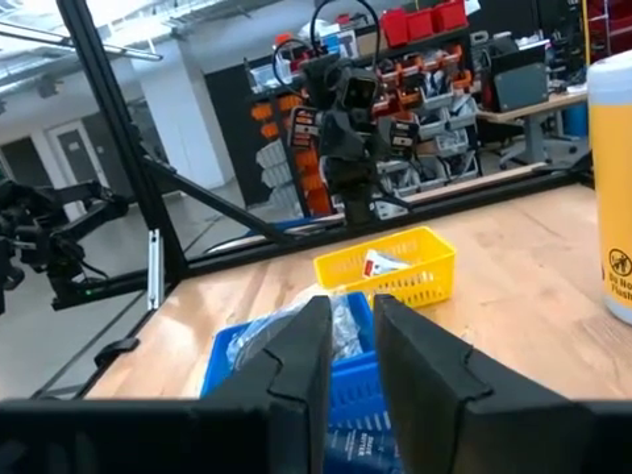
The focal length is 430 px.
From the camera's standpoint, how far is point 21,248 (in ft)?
2.552

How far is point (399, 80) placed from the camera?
2241 millimetres

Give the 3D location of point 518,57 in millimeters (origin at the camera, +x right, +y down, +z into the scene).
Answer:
(993, -883, 2102)

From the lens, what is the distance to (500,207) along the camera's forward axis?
702 mm

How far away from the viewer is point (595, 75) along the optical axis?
318 mm

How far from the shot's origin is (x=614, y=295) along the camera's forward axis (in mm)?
364

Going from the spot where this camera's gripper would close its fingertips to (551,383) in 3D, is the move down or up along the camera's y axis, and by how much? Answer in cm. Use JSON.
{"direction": "down", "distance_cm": 9.2}

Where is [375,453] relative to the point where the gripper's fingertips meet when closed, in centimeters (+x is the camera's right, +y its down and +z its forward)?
(3.1, 12.4, 17.1)

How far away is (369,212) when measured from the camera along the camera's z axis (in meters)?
0.753

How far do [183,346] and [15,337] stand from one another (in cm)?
359.3

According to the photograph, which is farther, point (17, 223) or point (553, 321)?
point (17, 223)

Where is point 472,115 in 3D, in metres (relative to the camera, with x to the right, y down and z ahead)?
(0.796, -0.622, 2.187)

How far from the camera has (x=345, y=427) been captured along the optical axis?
31.6 centimetres

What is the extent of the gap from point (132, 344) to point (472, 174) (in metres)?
2.088

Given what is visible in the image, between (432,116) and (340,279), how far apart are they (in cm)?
194.2

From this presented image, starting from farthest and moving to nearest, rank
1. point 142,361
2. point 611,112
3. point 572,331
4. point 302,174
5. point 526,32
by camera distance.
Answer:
point 526,32, point 302,174, point 142,361, point 572,331, point 611,112

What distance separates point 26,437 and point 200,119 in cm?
527.6

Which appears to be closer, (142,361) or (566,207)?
(142,361)

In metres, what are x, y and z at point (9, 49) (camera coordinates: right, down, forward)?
(-3.193, -1.956, 4.353)

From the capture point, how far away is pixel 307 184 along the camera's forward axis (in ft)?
9.124

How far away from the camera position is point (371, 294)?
1.506 feet

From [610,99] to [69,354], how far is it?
10.429 feet

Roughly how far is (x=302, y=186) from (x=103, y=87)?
2094mm

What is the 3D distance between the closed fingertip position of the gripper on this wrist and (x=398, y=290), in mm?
365

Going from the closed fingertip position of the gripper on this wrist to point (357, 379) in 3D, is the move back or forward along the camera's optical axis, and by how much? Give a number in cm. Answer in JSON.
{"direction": "forward", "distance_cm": 20.1}

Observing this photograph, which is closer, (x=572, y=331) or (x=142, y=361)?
(x=572, y=331)

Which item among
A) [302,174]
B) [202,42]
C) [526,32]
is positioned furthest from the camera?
[202,42]
